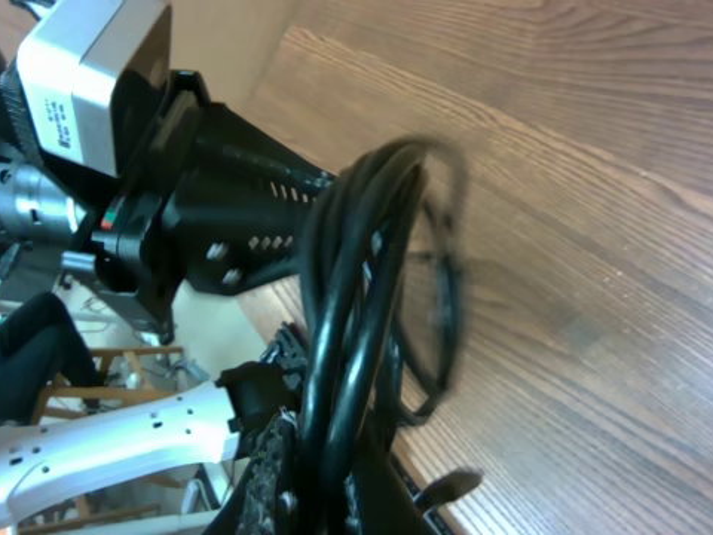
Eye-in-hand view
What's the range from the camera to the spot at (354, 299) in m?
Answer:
0.098
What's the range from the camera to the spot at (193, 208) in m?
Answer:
0.169
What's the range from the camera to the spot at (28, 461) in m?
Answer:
0.369
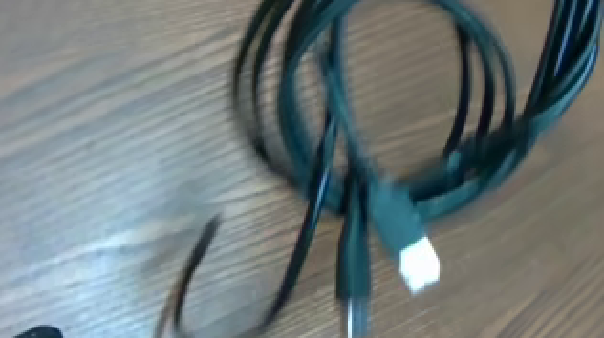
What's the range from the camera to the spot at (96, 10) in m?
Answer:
0.444
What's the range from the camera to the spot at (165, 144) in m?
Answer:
0.424
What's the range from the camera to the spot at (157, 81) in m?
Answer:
0.439
